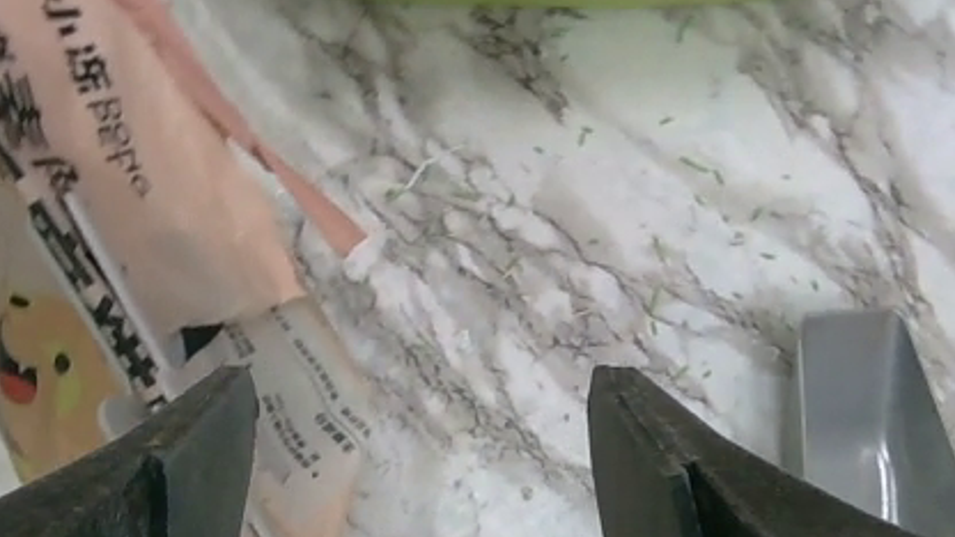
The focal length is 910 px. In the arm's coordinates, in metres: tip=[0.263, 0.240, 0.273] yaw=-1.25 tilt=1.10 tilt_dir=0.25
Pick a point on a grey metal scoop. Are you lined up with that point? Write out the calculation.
Grey metal scoop: at (864, 427)
Going straight down, the gripper lands at: (364, 425)
Gap right in the picture ≈ 0.238 m
Gap up in the picture ≈ 0.001 m
Picture right, in the arm's axes = (cos(yaw), sin(yaw)) = (cos(-1.25), sin(-1.25)) = (0.315, -0.949)
Picture up, in the arm's axes = (-sin(yaw), cos(yaw)) = (0.949, 0.315)
Move = gap right × picture right + gap up × picture up = 0.238 × (0.315, -0.949) + 0.001 × (0.949, 0.315) = (0.076, -0.226) m
Goal = tip + move = (0.263, 0.240) + (0.076, -0.226) = (0.339, 0.014) m
Length of the move = √(0.076² + (-0.226)²) = 0.238 m
Lined up (within 0.02 m)? 0.238 ≥ 0.02, so no
